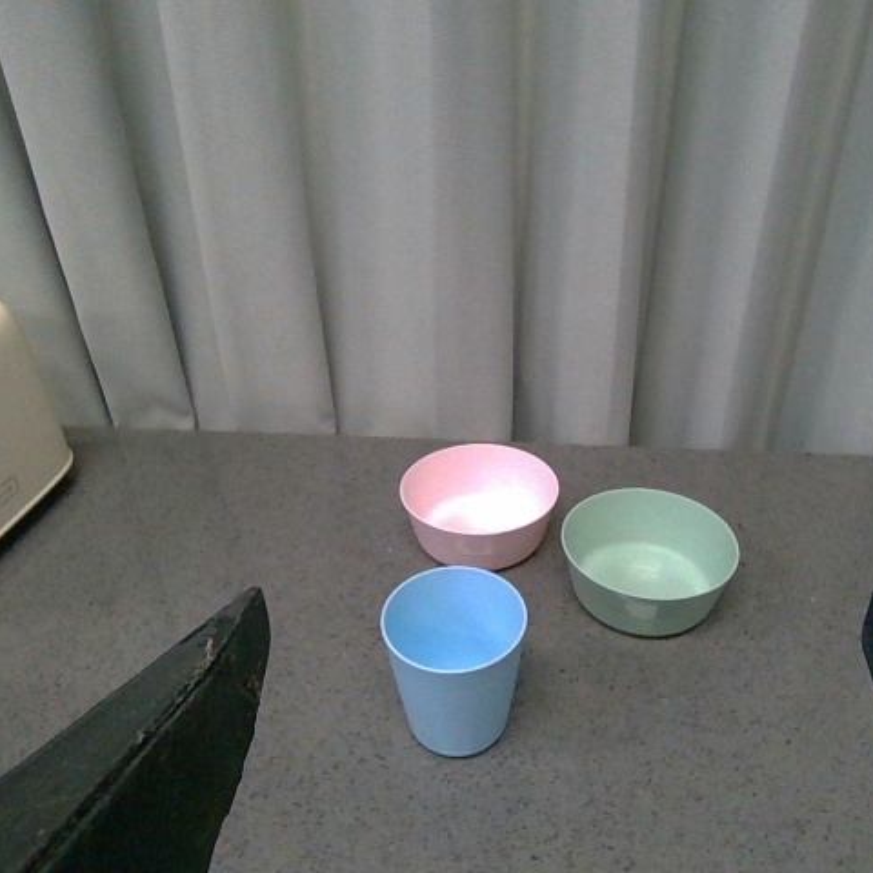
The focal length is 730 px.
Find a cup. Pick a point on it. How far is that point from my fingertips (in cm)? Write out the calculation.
Where the fingertips would meet: at (548, 607), depth ~ 10.0 cm
Cup: at (451, 619), depth ~ 42.7 cm
Forward = object depth - fingertip depth = 42.7 - 10.0 = 32.7 cm
Right of the fingertips ~ -3.1 cm
Down from the fingertips ~ 8.0 cm
Distance = sqrt(forward**2 + right**2 + down**2) = sqrt(32.7**2 + (-3.1)**2 + 8.0**2) = 33.8 cm
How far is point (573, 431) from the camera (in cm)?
71.0
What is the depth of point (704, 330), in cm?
66.6
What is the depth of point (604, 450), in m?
0.698
